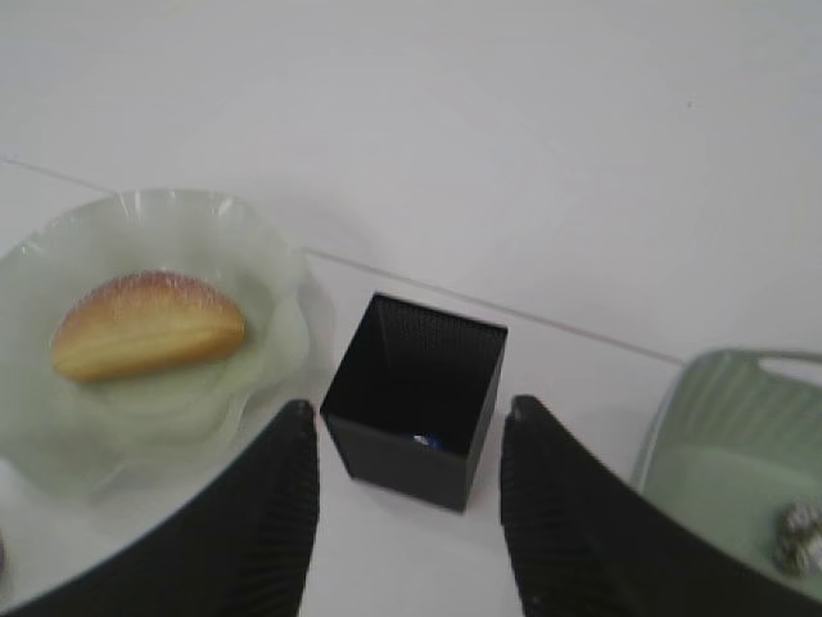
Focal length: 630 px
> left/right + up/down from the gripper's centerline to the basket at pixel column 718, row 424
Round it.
Right: 18 cm and down: 15 cm
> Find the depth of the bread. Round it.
37 cm
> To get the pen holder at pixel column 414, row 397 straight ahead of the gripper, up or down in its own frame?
Down
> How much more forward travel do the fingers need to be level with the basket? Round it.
19 cm
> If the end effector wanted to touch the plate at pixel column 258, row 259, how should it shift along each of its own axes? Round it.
Left: 10 cm, down: 9 cm and forward: 30 cm
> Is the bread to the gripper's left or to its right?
Left
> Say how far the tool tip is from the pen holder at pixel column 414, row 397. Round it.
28 cm
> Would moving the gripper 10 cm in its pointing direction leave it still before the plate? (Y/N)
Y
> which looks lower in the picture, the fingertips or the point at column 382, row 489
The point at column 382, row 489
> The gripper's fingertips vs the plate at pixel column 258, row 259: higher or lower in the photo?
Lower
